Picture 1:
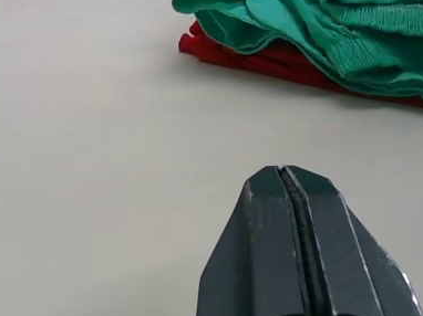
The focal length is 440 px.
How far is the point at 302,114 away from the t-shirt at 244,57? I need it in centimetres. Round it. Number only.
8
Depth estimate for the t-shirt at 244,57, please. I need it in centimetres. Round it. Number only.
35
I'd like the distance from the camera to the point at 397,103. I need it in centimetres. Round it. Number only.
33
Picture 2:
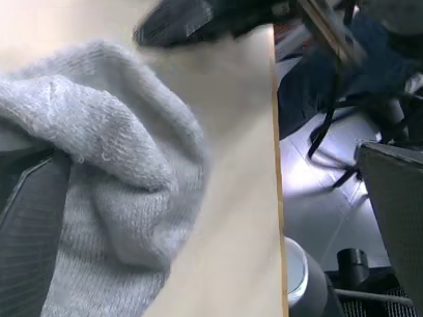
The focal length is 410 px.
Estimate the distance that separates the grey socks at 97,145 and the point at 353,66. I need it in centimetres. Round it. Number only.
15
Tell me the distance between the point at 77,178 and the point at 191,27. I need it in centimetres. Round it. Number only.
10
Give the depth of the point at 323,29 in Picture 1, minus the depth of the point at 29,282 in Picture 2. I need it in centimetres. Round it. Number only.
24
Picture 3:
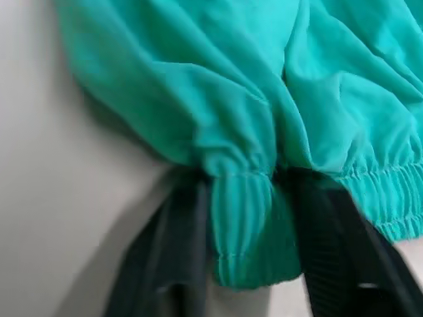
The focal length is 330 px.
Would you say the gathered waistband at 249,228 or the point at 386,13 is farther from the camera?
point at 386,13
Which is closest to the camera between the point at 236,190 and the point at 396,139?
point at 236,190
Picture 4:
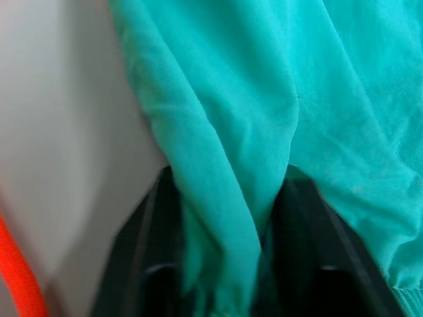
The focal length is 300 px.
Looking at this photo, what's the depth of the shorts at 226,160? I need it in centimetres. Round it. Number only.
7
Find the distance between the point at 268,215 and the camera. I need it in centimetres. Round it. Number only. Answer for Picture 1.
7
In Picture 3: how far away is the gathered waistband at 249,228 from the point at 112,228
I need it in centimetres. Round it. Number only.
3
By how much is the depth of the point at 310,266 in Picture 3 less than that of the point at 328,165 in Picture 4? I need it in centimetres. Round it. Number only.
3
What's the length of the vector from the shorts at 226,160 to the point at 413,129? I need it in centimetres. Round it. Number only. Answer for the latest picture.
9
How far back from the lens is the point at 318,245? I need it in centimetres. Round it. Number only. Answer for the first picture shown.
7
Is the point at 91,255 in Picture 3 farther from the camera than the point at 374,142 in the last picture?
No
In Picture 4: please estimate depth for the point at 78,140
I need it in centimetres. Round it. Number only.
8
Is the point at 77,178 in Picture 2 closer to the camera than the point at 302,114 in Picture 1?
Yes
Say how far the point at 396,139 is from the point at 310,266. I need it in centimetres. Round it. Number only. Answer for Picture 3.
7
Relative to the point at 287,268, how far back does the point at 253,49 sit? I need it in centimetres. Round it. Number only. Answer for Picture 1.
27
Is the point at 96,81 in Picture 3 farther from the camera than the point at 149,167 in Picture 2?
No
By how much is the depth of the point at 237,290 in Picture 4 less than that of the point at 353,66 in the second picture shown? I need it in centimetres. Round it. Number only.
13
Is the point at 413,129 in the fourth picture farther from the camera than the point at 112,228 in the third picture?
Yes
